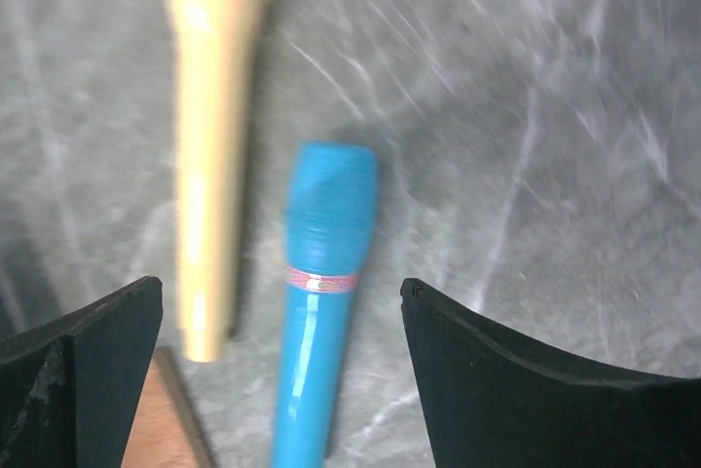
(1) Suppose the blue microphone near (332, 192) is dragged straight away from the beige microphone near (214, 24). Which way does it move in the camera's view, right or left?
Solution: right
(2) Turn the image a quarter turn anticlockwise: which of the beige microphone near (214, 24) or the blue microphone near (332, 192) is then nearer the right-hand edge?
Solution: the blue microphone
